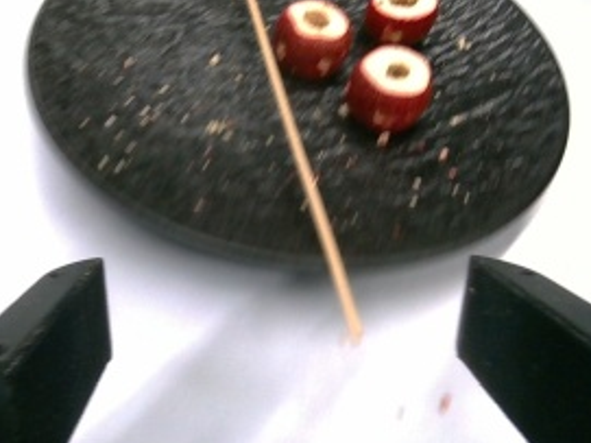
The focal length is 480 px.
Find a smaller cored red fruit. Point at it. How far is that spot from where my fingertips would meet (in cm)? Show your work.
Where the fingertips would meet: at (276, 289), depth ≈ 11.4 cm
Smaller cored red fruit: at (315, 22), depth ≈ 19.0 cm
Ahead = object depth − fingertip depth = 19.0 − 11.4 = 7.6 cm
Right of the fingertips ≈ 2.2 cm
Down from the fingertips ≈ -10.2 cm
Distance = √(ahead² + right² + down²) = √(7.6² + 2.2² + (-10.2)²) = 12.9 cm
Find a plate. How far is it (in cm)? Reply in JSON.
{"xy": [149, 88], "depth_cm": 18.0}
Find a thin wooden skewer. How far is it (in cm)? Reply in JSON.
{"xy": [321, 219], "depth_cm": 14.7}
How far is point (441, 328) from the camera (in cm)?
15.4
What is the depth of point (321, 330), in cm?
15.0
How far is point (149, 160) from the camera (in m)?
0.157
